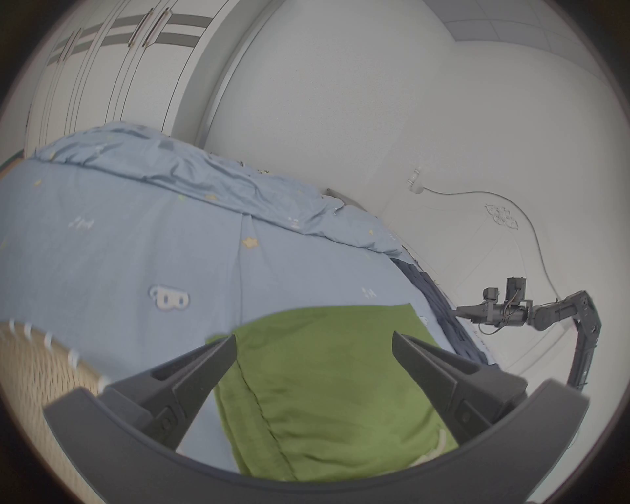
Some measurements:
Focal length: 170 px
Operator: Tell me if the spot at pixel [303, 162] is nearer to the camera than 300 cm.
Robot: Yes
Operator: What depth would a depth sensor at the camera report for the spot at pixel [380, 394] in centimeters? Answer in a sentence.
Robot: The camera sees the spot at pixel [380, 394] at a depth of 16.9 cm.
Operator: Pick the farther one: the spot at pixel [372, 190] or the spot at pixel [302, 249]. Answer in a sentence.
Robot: Comparing the spot at pixel [372, 190] with the spot at pixel [302, 249], the object at greater depth is the spot at pixel [372, 190].
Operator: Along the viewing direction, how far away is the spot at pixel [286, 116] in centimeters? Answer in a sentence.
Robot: In this image, the depth of the spot at pixel [286, 116] is roughly 109.6 cm.
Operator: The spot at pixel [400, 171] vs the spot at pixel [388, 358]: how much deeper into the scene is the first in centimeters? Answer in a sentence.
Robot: From the viewpoint, the spot at pixel [400, 171] is farther than the spot at pixel [388, 358] by approximately 106.5 cm.
